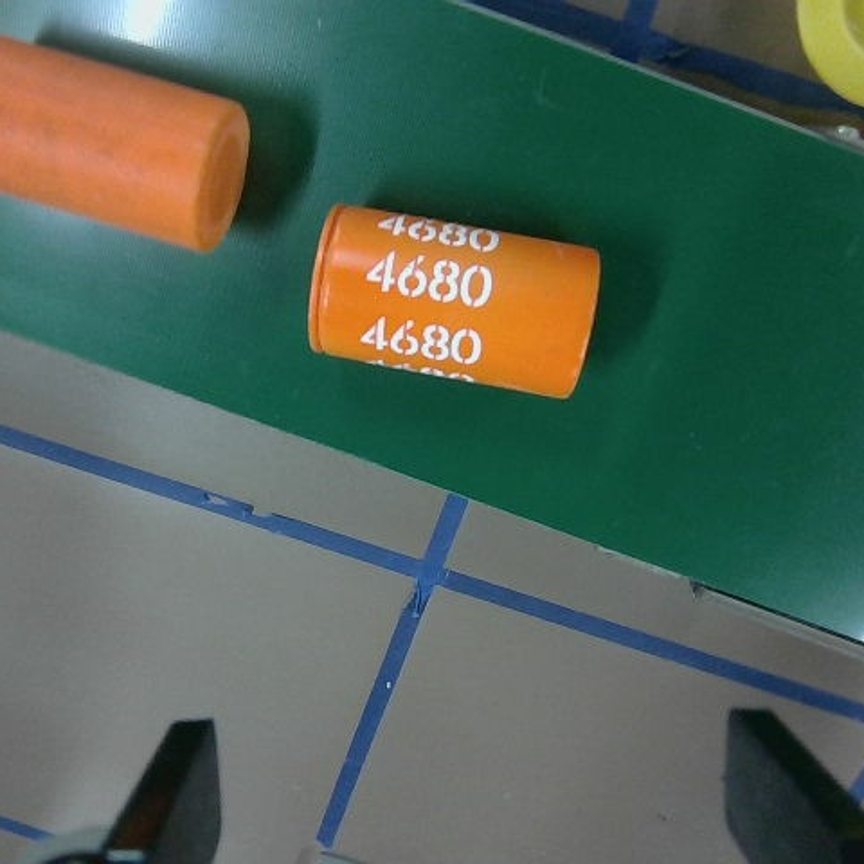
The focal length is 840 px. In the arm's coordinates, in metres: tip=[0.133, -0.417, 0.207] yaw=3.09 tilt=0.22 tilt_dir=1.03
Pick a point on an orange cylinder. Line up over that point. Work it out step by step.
Orange cylinder: pixel (103, 143)
Where the gripper would land: (480, 474)
Error right in the image ≈ -0.109 m
Error up in the image ≈ 0.113 m
Image right, in the arm's axes = (cos(yaw), sin(yaw)) = (cos(3.09), sin(3.09)) = (-0.999, 0.052)
Image up, in the arm's axes = (-sin(yaw), cos(yaw)) = (-0.052, -0.999)
Move = error right × image right + error up × image up = -0.109 × (-0.999, 0.052) + 0.113 × (-0.052, -0.999) = (0.103, -0.119) m
Goal = tip + move = (0.133, -0.417) + (0.103, -0.119) = (0.236, -0.536) m
Distance to move = √(0.103² + (-0.119)²) = 0.157 m
Already lined up (within 0.02 m)? 0.157 ≥ 0.02, so no
